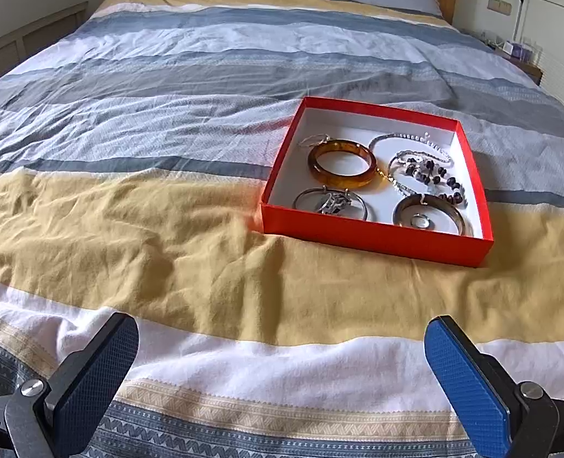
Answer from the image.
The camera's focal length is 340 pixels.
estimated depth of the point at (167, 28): 92 centimetres
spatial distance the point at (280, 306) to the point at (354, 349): 6 centimetres
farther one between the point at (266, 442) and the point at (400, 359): the point at (400, 359)
